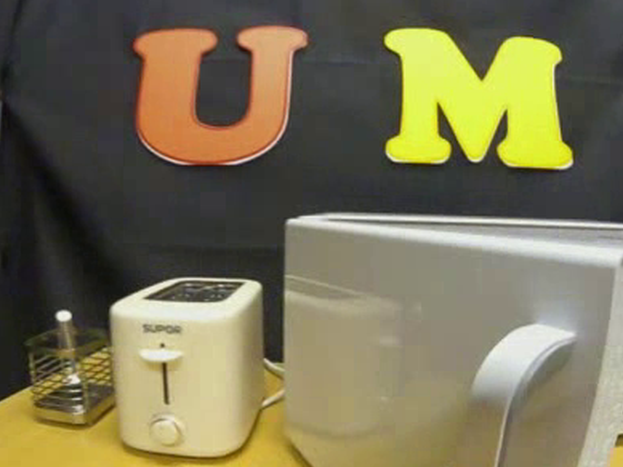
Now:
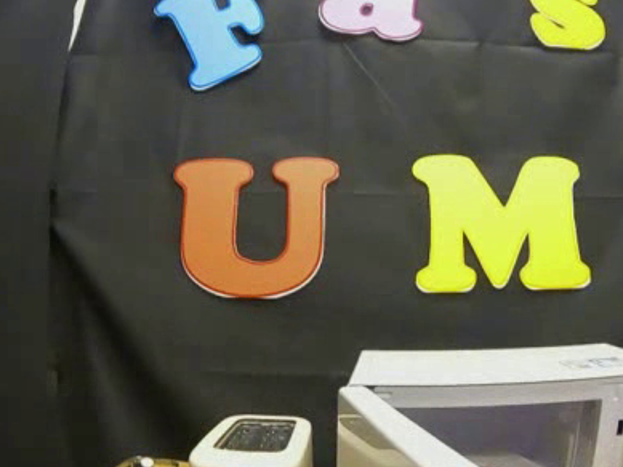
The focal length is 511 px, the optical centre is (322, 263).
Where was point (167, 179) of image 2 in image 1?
[126, 51]
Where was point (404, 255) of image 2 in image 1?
[374, 124]
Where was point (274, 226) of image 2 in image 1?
[236, 91]
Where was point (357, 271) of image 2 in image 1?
[323, 139]
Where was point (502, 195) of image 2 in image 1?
[479, 70]
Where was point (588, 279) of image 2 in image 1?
[570, 160]
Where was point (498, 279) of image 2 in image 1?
[474, 152]
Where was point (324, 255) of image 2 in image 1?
[288, 120]
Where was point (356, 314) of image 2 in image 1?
[320, 184]
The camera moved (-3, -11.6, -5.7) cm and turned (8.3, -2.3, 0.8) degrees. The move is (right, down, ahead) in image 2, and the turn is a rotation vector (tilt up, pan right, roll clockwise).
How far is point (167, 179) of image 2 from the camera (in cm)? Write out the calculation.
In image 1: (126, 51)
Lens distortion: too large to triangulate
Depth ≈ 88.5 cm
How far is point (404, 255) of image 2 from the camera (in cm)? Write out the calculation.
In image 1: (374, 124)
Lens distortion: too large to triangulate
Depth ≈ 88.4 cm
